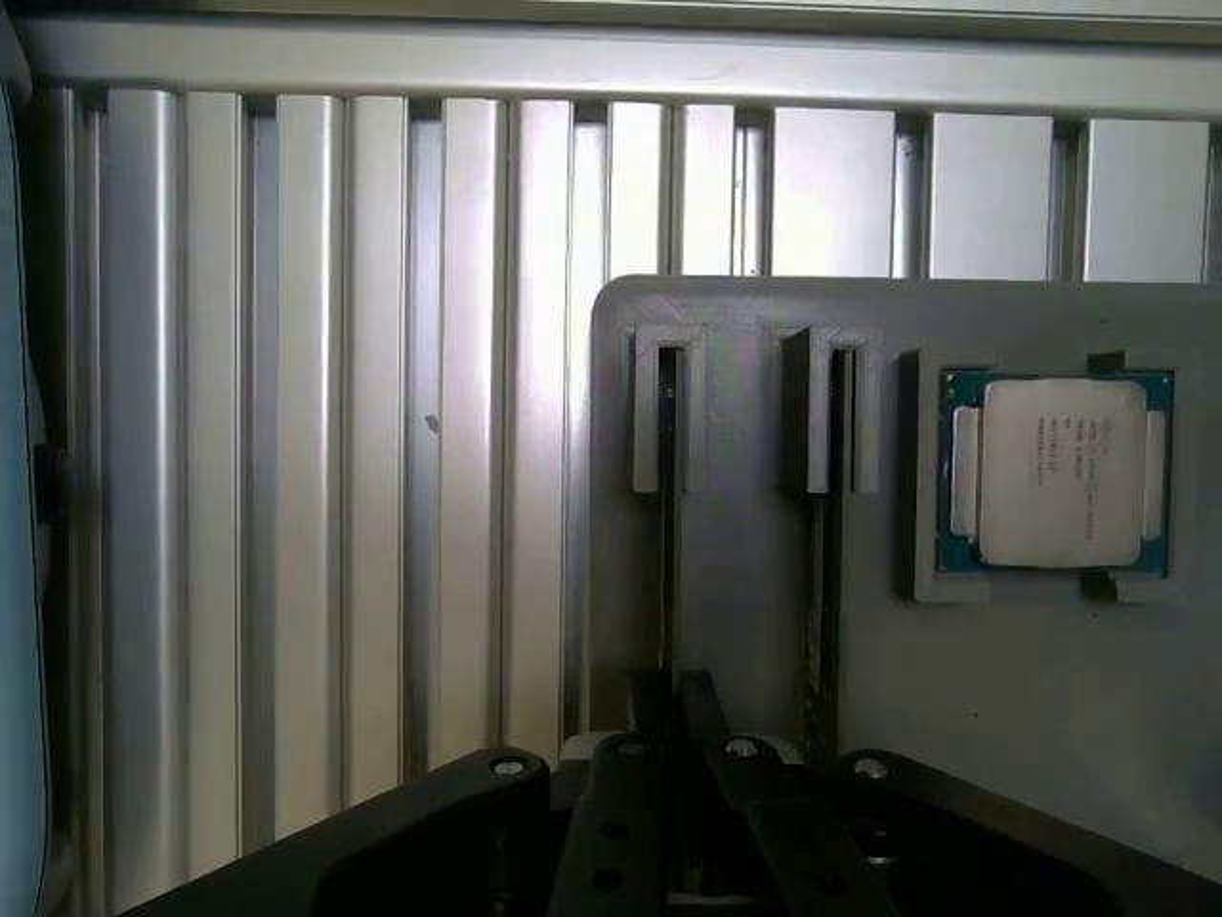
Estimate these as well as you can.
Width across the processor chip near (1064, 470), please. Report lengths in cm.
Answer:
It's about 3.9 cm across.
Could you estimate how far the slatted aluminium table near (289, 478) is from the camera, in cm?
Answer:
It's 18.5 cm away.
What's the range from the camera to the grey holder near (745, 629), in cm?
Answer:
About 17.8 cm.
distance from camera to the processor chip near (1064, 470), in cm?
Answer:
Close to 16.5 cm.
